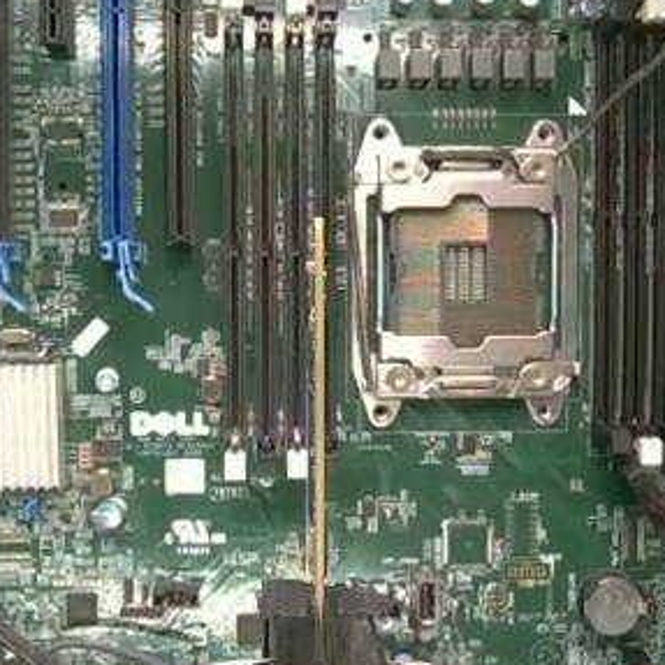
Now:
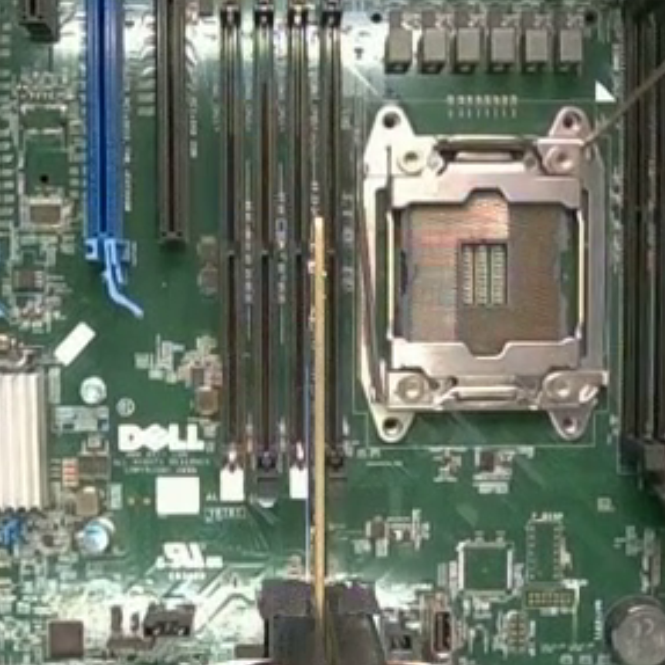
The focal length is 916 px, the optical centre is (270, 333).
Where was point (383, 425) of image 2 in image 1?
[373, 412]
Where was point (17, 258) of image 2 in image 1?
[37, 258]
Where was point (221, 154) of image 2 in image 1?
[224, 163]
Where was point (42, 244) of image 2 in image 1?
[61, 246]
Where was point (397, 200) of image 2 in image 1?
[386, 205]
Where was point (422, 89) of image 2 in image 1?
[409, 103]
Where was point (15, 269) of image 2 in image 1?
[35, 269]
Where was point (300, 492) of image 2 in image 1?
[297, 473]
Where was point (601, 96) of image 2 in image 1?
[574, 109]
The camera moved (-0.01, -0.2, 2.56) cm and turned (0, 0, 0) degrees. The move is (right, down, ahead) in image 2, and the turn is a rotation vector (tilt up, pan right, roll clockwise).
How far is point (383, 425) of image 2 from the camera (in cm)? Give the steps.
In image 1: (373, 412)
Lens distortion: small
Without the rotation = (373, 412) rotated by (0, 0, 0) degrees = (373, 412)
Parallax in y = 412 - 425 = -13 px
Pixels from centre = 412 - 333 = 79 px
Depth = (focal length * move down - pixels from centre * move ahead) / parallax = (916 * (-0.2) - 79 * 2.56) / (-13) = (-183.2 - 202.24) / (-13) = -385.44 / (-13) = 29.6 cm
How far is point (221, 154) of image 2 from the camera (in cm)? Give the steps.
In image 1: (224, 163)
Lens distortion: small
Without the rotation = (224, 163) rotated by (0, 0, 0) degrees = (224, 163)
Parallax in y = 163 - 154 = 9 px, too small to triangulate
Depth by eye ≈ 28.1 cm
